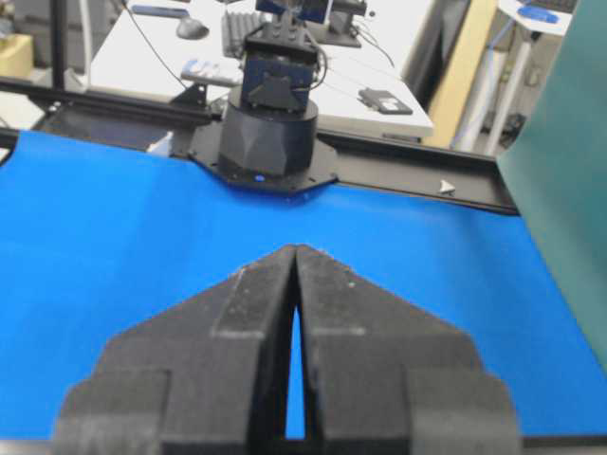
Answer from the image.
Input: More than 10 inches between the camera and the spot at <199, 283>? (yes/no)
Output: Yes.
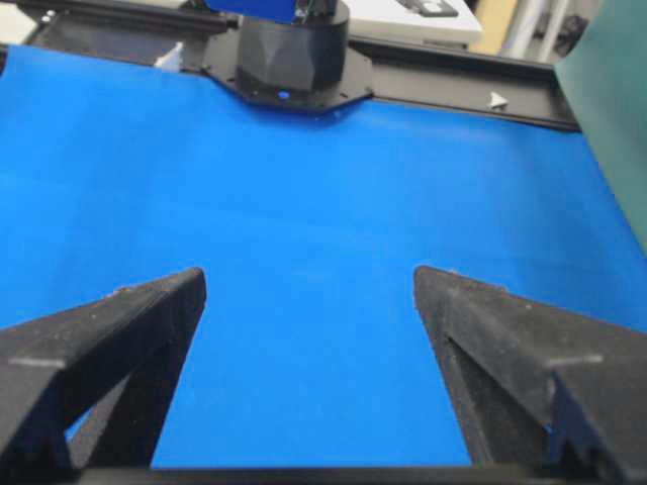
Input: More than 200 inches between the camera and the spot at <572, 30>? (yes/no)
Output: No.
